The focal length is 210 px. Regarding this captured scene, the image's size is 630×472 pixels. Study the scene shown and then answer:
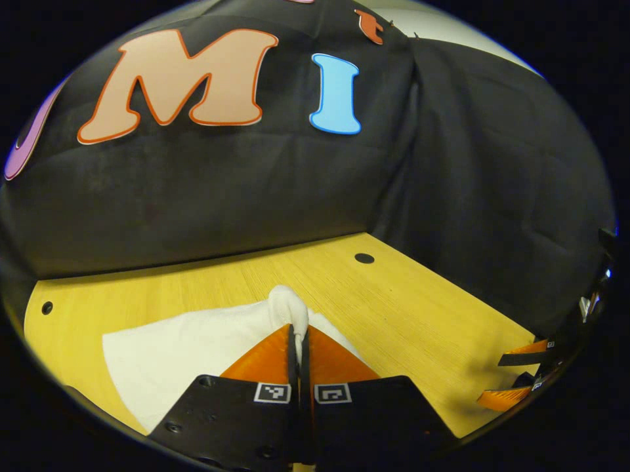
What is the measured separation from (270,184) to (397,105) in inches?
20.73

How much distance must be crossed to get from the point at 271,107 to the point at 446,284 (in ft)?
1.960

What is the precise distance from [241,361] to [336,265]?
421mm

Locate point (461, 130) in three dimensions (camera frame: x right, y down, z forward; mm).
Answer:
(591, -480, 584)

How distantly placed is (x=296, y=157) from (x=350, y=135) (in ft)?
0.554

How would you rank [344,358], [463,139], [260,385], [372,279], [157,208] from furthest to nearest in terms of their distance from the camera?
[463,139] > [372,279] > [157,208] > [344,358] > [260,385]

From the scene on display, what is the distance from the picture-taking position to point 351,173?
51.6cm

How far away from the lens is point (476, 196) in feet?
2.043

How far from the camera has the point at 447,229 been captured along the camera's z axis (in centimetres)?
72.5

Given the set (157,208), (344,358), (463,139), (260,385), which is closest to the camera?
(260,385)

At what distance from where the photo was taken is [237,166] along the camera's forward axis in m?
0.352

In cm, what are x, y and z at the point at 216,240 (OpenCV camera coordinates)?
(-20.7, 1.0, 40.9)

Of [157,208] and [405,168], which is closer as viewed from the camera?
[157,208]

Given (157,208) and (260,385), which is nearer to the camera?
(260,385)

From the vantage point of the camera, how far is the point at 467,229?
26.49 inches

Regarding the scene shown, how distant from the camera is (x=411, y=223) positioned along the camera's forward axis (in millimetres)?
807

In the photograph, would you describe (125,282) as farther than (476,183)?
No

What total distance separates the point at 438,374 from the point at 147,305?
50.1 cm

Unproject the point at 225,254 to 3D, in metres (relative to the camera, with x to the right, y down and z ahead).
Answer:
(-0.204, 0.047, 0.447)

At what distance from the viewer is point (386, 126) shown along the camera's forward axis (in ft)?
1.717

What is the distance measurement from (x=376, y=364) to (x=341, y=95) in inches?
24.00

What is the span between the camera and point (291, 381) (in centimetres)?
7.3

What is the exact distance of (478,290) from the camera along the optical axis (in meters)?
0.663
